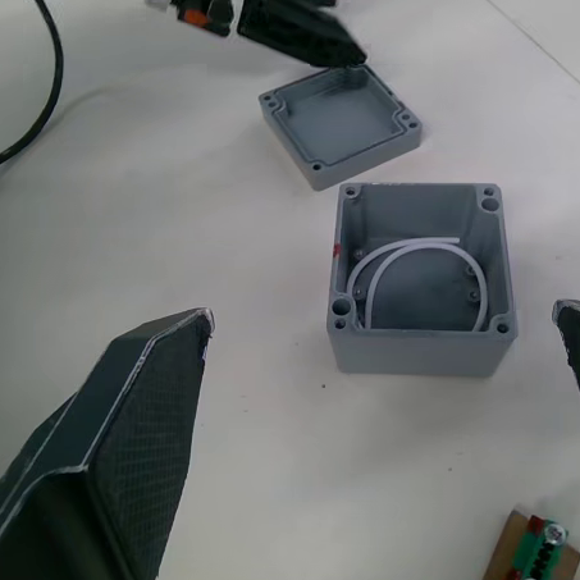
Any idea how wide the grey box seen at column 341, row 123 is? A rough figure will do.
7 cm
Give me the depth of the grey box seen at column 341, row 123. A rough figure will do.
30 cm
